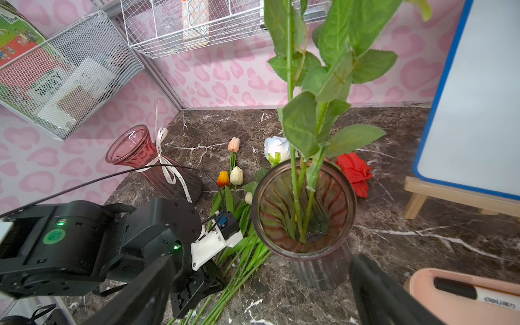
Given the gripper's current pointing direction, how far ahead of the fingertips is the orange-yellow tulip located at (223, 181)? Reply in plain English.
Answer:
The remaining forward travel before the fingers are even with the orange-yellow tulip located at (223, 181) is 35.3 cm.
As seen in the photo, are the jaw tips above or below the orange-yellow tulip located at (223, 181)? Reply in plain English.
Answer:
In the photo, the jaw tips are below the orange-yellow tulip located at (223, 181).
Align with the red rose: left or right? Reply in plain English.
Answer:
With the gripper as reference, the red rose sits to the right.
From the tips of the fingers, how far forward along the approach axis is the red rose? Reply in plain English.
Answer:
The approach-axis offset between the TCP and the red rose is 25.3 cm.
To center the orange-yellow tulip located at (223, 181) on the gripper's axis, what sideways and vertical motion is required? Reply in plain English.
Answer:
To line the gripper up with the orange-yellow tulip located at (223, 181) in its own frame, it should move 9.8 cm to the left and 17.0 cm down.
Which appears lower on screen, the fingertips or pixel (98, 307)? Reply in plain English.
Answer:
In the image, pixel (98, 307) appears lower than the fingertips.
